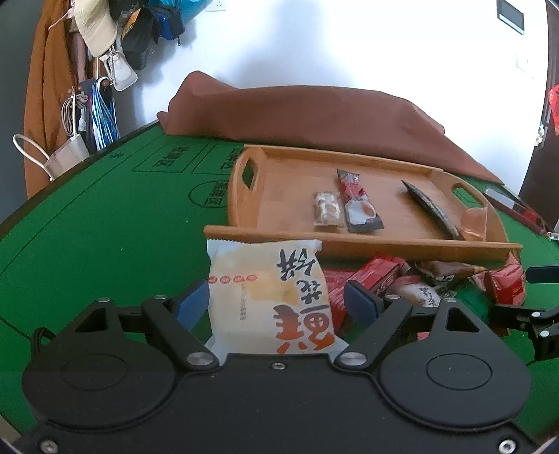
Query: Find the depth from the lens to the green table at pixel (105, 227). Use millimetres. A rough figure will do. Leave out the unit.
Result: 251
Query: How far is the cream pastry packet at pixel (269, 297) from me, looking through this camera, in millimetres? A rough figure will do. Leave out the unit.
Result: 158
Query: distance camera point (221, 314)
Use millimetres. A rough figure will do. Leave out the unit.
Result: 147
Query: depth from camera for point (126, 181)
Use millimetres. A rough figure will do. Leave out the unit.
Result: 352
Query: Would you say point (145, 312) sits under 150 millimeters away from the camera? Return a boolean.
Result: true
